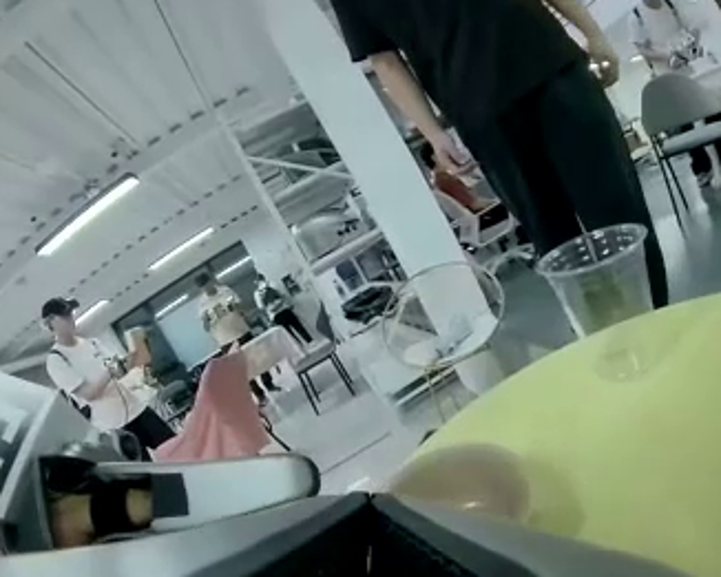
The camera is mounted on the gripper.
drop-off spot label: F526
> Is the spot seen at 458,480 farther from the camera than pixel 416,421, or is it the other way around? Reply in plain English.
Probably pixel 416,421.
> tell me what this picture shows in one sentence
a tilted view of a busy indoor room with several people, chairs and shelves, with a clear plastic cup on a yellow-green surface up close.
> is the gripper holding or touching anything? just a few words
nothing clearly visible
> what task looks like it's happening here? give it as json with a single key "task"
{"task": "unclear, maybe handling items on a yellow-green surface next to a clear plastic cup"}
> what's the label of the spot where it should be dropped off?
the drop-off spot is labelled F526.
